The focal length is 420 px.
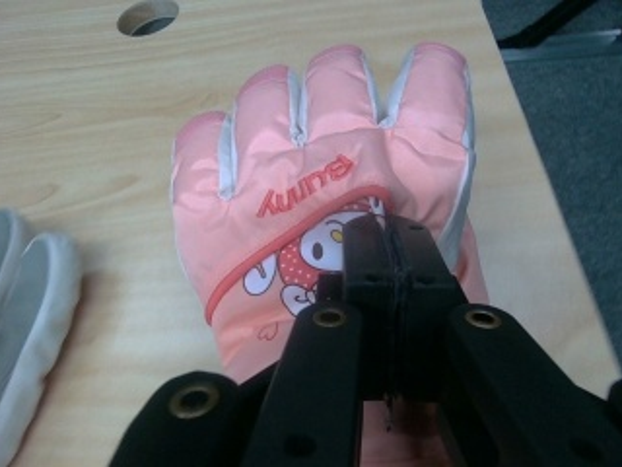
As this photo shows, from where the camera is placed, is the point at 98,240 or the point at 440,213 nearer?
the point at 440,213

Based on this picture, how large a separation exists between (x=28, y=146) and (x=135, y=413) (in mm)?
196

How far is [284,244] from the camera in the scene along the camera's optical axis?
0.130 meters

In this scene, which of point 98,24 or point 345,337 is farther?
point 98,24

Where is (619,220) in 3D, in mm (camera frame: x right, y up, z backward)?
(636, 26, -825)

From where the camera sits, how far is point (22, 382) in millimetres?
177

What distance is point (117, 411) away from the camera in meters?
0.186

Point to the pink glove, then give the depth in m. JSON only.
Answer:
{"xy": [317, 205], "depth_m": 0.129}

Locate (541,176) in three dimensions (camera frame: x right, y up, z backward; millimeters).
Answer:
(119, 30, -209)

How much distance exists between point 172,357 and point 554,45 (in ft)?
4.229

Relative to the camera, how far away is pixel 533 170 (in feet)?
0.694

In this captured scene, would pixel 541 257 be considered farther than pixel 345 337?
Yes

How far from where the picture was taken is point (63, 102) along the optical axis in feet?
0.990

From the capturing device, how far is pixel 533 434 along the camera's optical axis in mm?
48

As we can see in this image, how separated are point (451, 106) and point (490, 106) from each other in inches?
4.52

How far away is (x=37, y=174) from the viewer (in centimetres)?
26.8

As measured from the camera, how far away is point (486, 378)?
5.8cm

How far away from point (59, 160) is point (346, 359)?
271 mm
